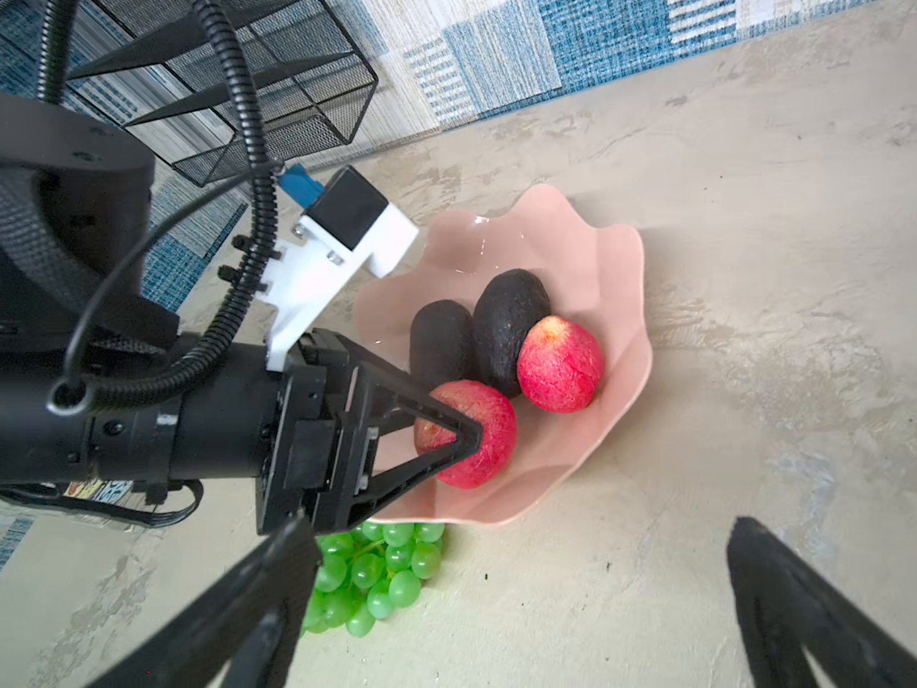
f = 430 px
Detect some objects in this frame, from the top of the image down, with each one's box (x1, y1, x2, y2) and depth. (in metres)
1. pink bowl: [354, 185, 653, 525], 0.318 m
2. black avocado: [473, 269, 551, 398], 0.299 m
3. black avocado: [410, 300, 479, 390], 0.310 m
4. green grape bunch: [301, 521, 445, 637], 0.263 m

